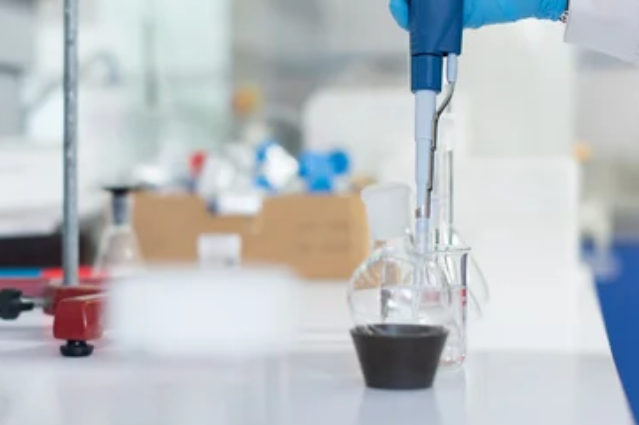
What's the real length of the cardboard box, longest dimension? Use m.
0.25
Tell me how far it is between the cardboard box near 262,233 and the red clamp stand near 27,298. Use m.
0.52
From this photo, how wide is the laboratory glassware near 399,270? Use m.
0.08
Camera distance of the laboratory glassware near 399,270? Use m.
1.31
Which of the red clamp stand and the cardboard box is at the greater distance from the camera?
cardboard box
